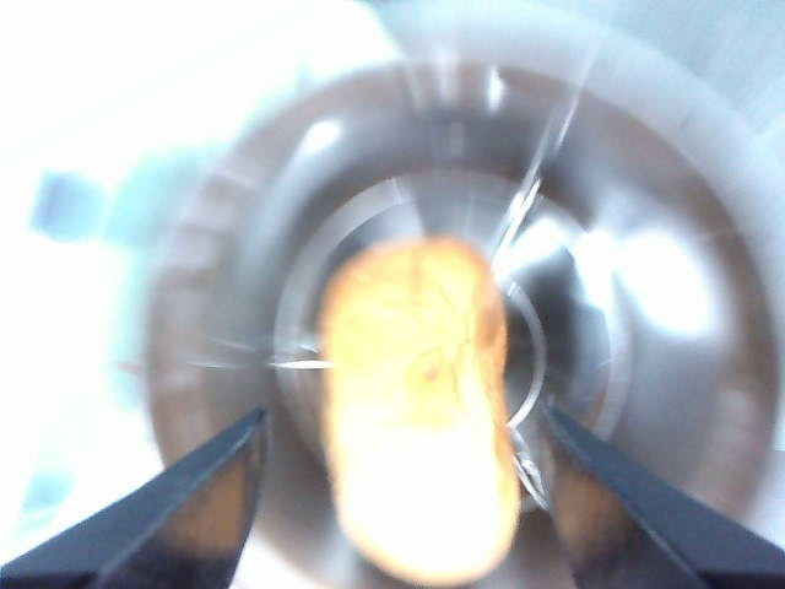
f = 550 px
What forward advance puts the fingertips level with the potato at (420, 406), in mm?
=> 10 mm.
